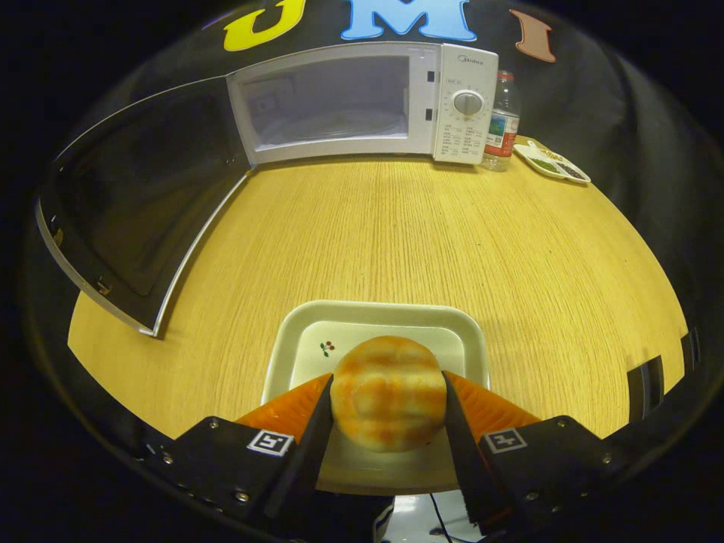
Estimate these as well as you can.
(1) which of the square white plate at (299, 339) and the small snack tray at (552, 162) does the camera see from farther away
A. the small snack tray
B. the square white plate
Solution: A.
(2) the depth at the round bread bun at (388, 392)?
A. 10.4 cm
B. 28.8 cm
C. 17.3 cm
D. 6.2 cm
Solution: A.
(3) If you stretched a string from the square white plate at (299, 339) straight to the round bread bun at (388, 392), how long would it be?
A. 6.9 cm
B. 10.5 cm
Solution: B.
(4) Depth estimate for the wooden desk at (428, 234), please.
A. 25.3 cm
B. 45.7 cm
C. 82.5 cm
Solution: A.
